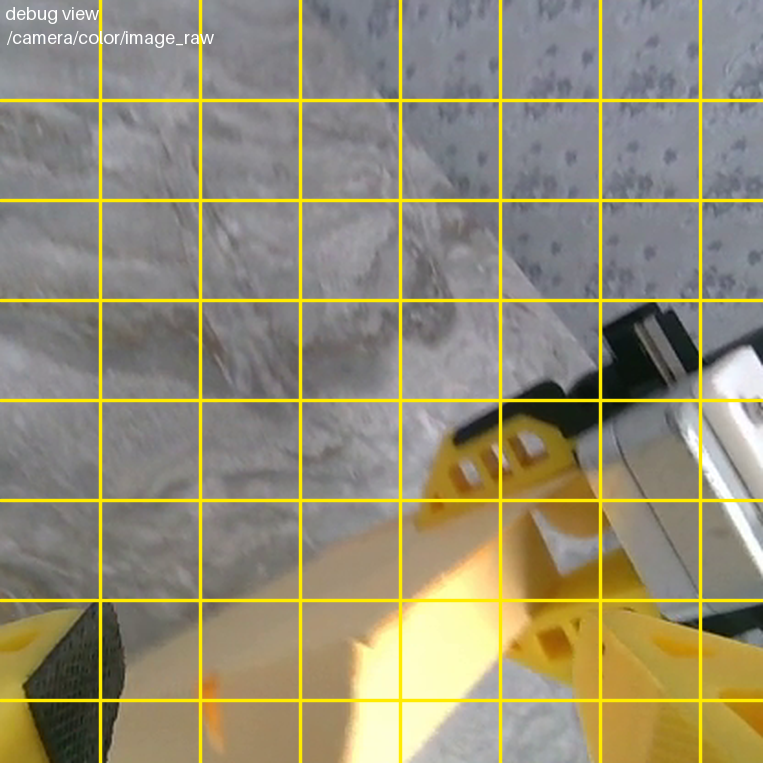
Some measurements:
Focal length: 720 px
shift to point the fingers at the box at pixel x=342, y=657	0 mm right, then 25 mm down
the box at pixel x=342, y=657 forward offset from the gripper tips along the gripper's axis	23 mm
